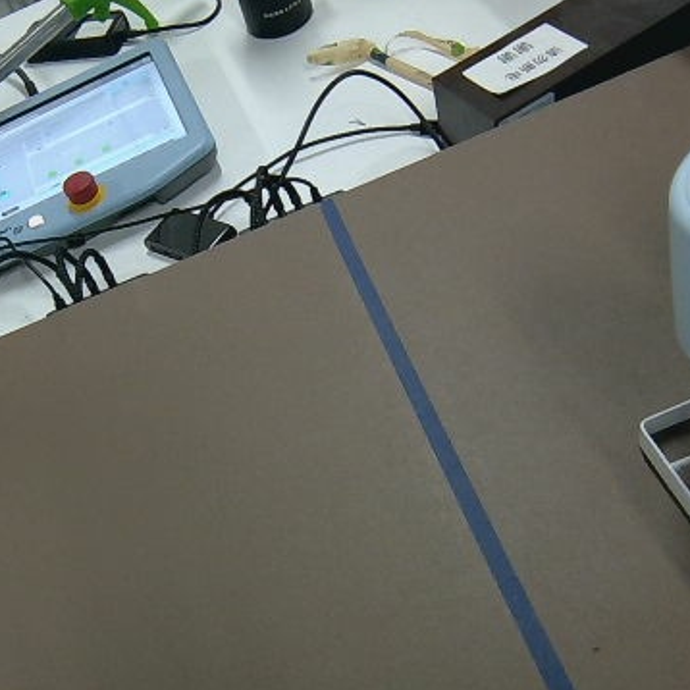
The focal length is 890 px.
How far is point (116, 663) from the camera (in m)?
0.443
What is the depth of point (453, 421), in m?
0.467
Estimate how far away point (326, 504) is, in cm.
46.1
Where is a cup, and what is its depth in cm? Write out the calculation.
Position in the image: (265, 22)
Edge pixels: (241, 11), (311, 11)
Size in the image = 311 - 241 = 70 px
Real size ~ 7.0 cm
Depth = focal length * real size / size in the image = 890 * 7.0 / 70 = 89.0 cm
